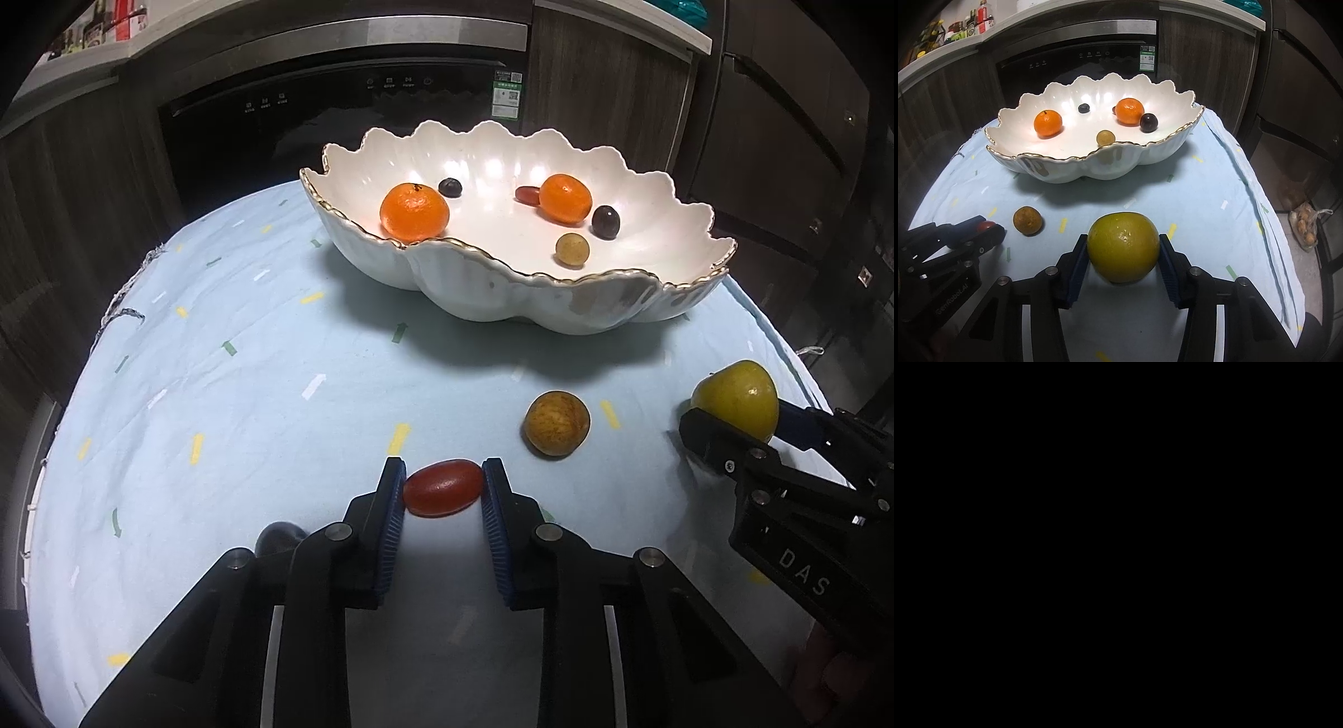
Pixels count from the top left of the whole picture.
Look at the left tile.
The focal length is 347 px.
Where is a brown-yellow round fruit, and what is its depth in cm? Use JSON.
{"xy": [557, 423], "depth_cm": 12.2}
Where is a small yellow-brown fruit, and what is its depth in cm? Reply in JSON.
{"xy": [572, 249], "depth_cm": 19.8}
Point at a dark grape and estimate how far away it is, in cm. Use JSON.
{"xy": [279, 535], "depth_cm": 8.8}
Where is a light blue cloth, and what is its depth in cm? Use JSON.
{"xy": [224, 404], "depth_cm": 14.3}
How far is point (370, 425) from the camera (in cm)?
14.1
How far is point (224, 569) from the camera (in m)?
0.057
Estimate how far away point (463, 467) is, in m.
0.114
